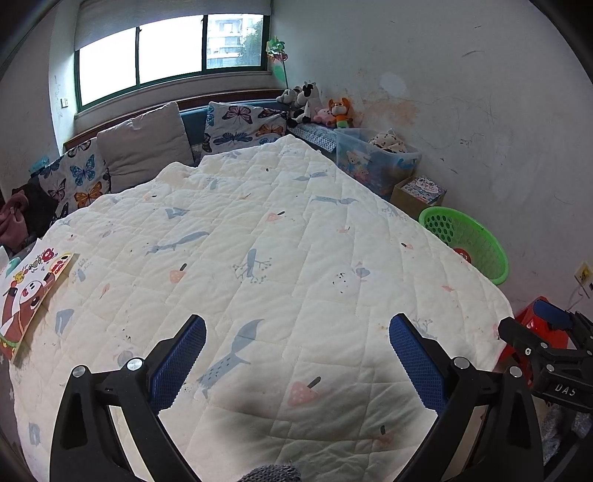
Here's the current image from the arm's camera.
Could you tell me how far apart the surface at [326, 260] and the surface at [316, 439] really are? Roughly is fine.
About 22 centimeters, straight-line.
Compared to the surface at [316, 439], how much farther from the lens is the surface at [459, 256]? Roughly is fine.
It's 18 centimeters deeper.
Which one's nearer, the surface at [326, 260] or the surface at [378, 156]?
The surface at [326, 260] is nearer.
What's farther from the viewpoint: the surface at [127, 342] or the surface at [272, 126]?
The surface at [272, 126].
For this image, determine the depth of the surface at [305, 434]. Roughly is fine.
I'd estimate 15 centimeters.
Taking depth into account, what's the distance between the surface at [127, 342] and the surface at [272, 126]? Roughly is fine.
Just about 160 centimeters.
